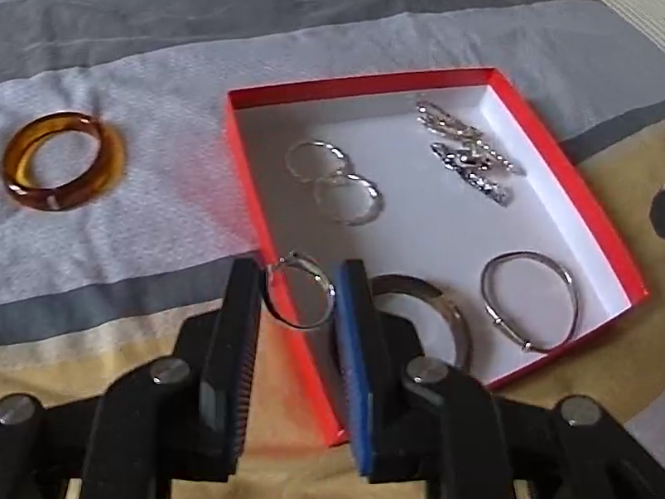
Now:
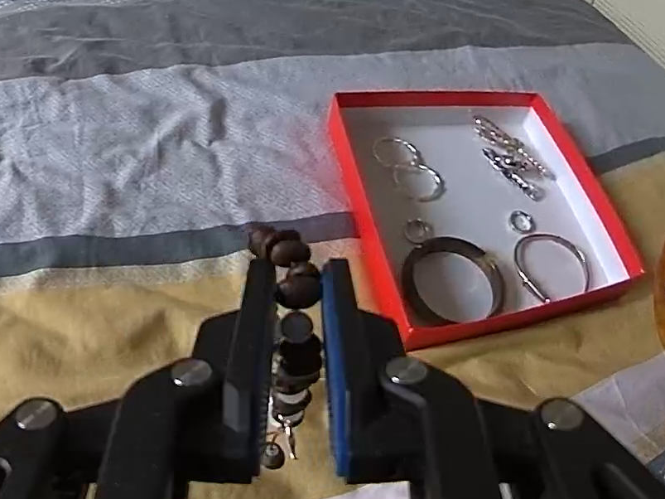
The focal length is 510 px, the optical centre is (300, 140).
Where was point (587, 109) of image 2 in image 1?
[556, 81]
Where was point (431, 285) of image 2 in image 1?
hidden
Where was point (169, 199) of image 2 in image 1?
[27, 251]
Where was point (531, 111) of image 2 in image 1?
[488, 90]
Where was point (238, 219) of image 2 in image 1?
[109, 274]
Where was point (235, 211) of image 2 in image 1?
[107, 264]
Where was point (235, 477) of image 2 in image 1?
on the gripper
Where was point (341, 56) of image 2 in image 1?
[246, 39]
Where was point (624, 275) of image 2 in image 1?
[622, 299]
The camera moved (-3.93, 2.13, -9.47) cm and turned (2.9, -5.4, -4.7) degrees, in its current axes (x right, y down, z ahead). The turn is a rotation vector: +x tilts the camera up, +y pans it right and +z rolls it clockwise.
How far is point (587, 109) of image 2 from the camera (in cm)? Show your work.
Same point in image 1: (556, 81)
Lens distortion: too large to triangulate
Depth by eye ≈ 49.2 cm
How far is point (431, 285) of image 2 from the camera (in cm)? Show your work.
Same point in image 1: hidden, so can't triangulate
Depth by eye ≈ 32.8 cm
